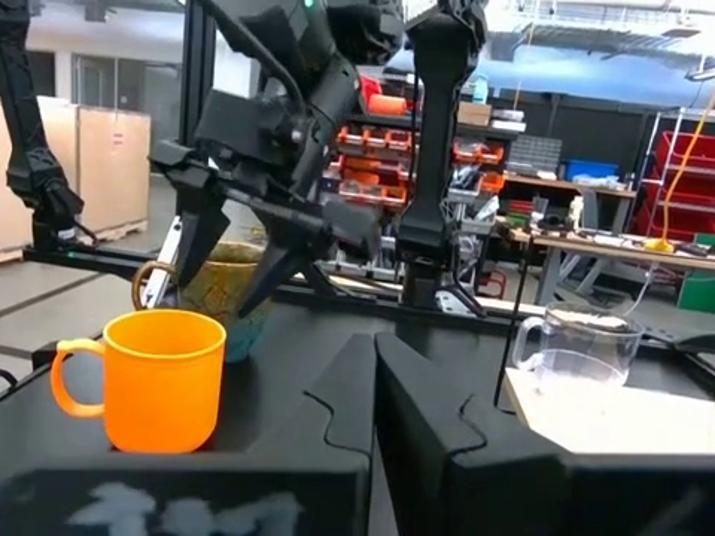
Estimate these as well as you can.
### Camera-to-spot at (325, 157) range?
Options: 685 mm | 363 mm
363 mm

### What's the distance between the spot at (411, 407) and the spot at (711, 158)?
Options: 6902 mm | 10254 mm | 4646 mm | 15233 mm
4646 mm

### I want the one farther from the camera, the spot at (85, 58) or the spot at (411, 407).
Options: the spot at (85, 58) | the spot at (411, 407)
the spot at (85, 58)

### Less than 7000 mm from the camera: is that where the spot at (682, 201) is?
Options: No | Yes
Yes

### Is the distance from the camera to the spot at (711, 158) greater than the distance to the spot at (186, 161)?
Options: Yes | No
Yes

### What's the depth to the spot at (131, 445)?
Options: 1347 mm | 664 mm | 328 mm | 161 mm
328 mm

